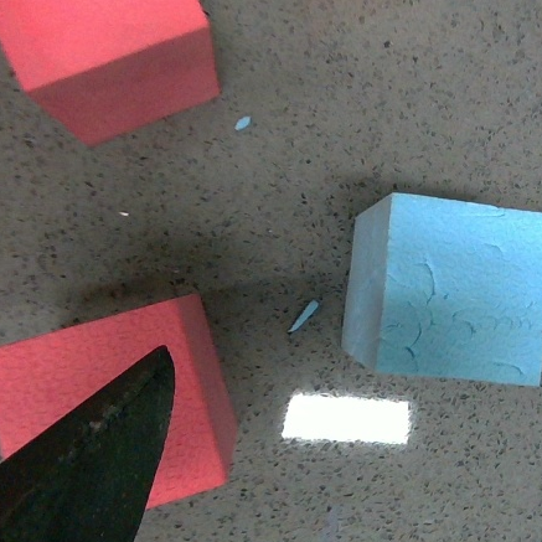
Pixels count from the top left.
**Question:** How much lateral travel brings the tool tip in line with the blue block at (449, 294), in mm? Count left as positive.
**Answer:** -29

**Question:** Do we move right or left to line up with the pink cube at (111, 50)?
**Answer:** left

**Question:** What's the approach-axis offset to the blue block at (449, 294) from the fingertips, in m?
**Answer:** 0.059

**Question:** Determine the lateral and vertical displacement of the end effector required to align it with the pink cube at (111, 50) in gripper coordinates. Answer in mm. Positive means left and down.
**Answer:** [78, -52]

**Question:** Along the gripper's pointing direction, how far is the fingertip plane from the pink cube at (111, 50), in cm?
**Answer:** 8.6

